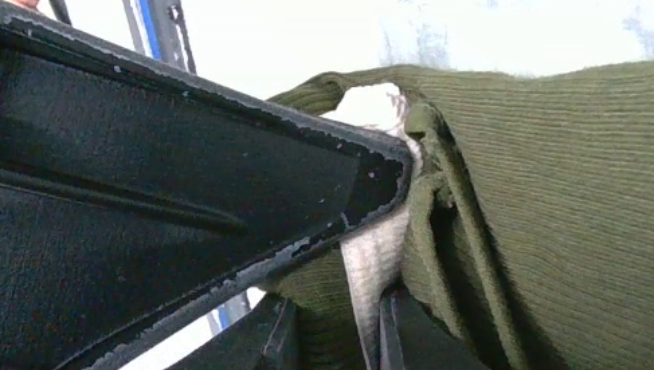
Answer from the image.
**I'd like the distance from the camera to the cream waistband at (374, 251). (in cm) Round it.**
12

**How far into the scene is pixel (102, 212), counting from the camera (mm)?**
105

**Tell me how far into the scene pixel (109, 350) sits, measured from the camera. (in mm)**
104

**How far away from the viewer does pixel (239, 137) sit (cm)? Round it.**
11

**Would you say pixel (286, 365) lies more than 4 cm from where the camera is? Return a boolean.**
true

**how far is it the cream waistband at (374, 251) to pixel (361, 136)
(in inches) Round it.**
1

